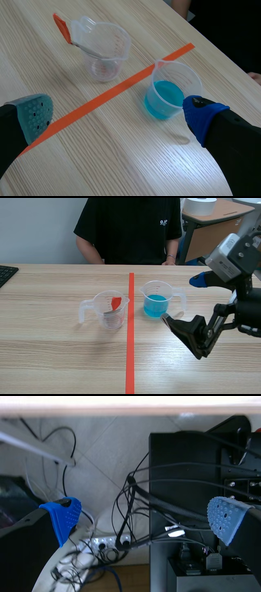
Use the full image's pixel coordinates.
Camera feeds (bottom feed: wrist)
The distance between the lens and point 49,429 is 842 mm.
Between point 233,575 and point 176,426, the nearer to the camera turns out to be point 233,575.
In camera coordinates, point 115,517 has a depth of 876 mm.
